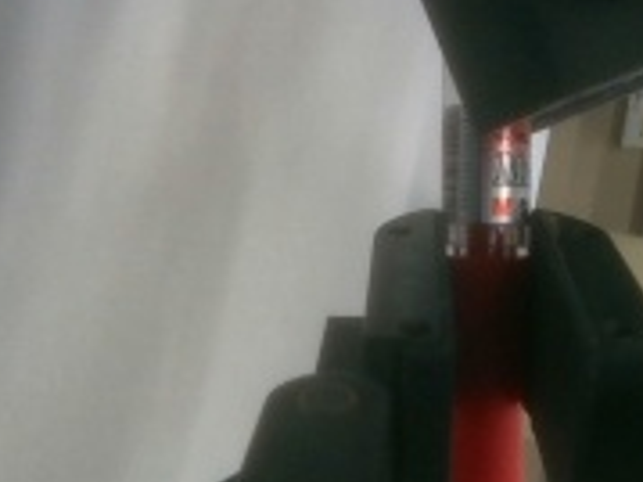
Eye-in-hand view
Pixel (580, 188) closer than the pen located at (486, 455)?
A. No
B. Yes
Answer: A.
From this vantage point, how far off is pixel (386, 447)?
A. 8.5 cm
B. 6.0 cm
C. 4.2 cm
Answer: B.
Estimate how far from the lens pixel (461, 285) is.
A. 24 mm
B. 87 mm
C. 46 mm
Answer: B.
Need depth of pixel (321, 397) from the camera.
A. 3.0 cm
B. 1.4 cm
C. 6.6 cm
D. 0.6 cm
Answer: C.
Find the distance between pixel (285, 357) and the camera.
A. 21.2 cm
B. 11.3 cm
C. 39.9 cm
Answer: A.
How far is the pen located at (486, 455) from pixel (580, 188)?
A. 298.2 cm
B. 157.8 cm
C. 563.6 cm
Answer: B.
